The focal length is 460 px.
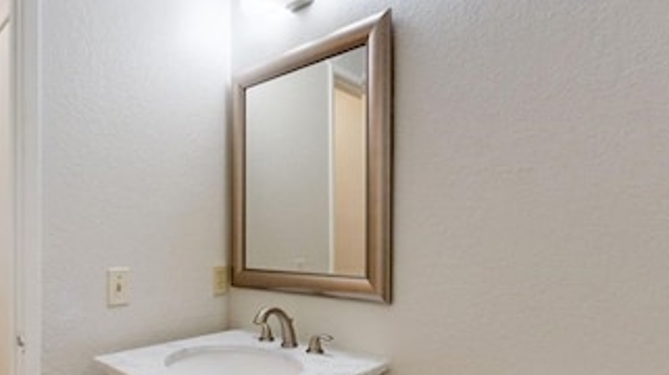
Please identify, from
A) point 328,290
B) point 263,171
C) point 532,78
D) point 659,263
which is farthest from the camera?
point 263,171

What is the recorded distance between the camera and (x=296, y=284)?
1.43m

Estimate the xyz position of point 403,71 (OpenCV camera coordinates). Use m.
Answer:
(0.16, -0.29, 1.30)

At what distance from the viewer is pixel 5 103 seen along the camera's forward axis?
156 centimetres

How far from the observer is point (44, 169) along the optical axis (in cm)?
117

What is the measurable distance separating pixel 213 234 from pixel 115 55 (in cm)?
66

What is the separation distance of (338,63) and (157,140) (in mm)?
616

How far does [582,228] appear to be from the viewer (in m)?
1.02

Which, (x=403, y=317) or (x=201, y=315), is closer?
(x=403, y=317)

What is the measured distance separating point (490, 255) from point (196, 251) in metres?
0.94

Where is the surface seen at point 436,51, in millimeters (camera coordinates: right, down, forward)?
(234, -327, 1251)

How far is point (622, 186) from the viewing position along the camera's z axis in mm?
991

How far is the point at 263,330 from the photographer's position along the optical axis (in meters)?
1.41

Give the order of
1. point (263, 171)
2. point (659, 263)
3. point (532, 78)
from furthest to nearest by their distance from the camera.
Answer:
point (263, 171) → point (532, 78) → point (659, 263)

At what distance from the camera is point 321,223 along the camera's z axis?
1.44 meters

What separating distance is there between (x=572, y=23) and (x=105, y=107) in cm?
119

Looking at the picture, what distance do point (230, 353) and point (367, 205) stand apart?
619 mm

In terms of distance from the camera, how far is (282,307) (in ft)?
4.88

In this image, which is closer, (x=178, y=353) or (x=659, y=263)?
(x=659, y=263)

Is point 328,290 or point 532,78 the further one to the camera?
point 328,290

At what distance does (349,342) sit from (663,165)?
0.82 m

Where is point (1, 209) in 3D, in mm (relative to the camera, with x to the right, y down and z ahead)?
(-1218, 78, 1520)

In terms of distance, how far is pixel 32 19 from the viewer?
1193mm
